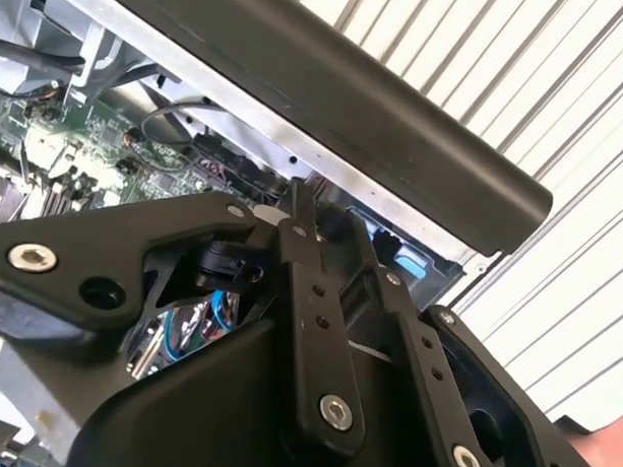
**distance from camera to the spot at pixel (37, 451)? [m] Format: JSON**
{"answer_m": 0.366}

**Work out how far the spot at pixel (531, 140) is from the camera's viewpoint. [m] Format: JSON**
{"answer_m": 0.310}

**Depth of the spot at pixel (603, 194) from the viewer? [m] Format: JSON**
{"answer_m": 0.318}

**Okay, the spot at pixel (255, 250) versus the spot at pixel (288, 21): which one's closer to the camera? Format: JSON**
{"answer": "spot at pixel (255, 250)"}

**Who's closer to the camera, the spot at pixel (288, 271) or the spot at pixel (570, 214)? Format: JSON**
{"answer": "spot at pixel (288, 271)"}

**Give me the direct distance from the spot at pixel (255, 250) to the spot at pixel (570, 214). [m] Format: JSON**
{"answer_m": 0.317}

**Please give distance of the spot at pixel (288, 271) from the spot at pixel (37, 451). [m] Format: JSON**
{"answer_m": 0.414}

